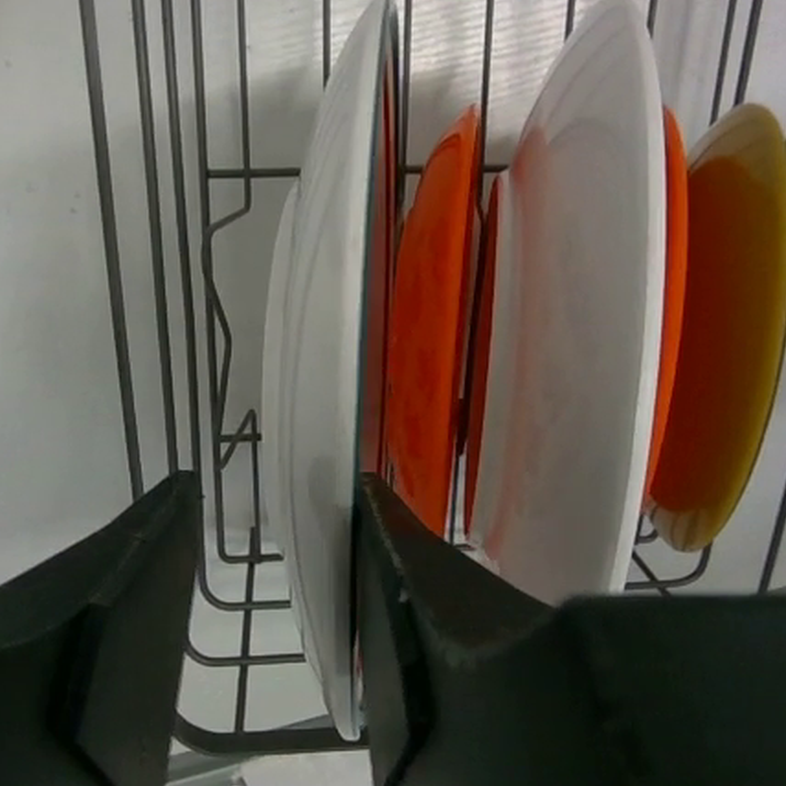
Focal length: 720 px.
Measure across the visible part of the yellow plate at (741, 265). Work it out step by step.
Real size: about 12.4 cm
Edges: (702, 546), (755, 105)
Size in the image = sqrt((755 - 702)^2 + (546 - 105)^2) = 444 px
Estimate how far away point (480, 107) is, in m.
0.282
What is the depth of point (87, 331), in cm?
30.7
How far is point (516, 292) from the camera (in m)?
0.171
